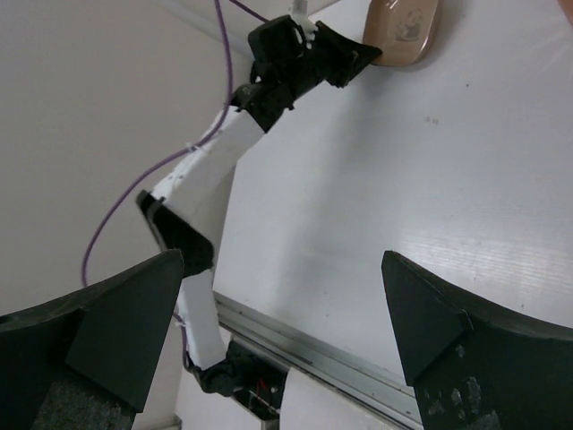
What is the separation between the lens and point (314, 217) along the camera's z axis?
0.69 m

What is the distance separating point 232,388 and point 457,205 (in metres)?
0.51

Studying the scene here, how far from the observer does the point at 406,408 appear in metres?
0.48

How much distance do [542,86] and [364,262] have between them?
33.9cm

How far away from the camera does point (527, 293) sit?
0.40m

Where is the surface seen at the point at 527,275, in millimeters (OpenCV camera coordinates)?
(272, 73, 406)

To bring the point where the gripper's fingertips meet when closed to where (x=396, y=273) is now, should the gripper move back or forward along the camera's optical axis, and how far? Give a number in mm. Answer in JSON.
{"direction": "back", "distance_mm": 20}

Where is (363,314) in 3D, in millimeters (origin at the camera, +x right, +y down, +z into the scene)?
(110, 164, 564)

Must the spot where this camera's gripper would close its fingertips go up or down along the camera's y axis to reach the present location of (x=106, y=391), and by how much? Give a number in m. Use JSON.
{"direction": "down", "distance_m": 0.027}

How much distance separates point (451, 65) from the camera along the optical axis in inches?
20.69

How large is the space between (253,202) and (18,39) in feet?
1.88

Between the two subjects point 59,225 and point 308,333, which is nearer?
point 308,333

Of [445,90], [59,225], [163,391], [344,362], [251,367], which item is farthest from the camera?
[163,391]

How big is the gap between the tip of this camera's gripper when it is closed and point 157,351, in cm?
5.8

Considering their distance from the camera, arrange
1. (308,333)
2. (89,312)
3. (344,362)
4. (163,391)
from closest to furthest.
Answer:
(89,312)
(344,362)
(308,333)
(163,391)

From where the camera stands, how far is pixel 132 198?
2.736ft

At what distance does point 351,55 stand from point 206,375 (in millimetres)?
594

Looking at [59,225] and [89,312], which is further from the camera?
[59,225]

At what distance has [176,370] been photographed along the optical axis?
92.9cm

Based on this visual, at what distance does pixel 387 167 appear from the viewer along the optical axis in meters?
0.58

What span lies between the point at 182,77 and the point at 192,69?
0.130 ft

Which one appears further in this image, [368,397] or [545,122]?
[368,397]

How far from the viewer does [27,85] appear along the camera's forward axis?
699mm

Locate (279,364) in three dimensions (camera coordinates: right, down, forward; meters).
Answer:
(-0.028, 0.293, 0.676)

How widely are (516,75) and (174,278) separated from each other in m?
0.51

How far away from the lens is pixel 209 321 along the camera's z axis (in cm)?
58.5

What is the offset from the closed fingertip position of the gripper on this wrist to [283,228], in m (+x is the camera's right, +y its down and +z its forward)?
(-0.018, 0.016, 0.600)
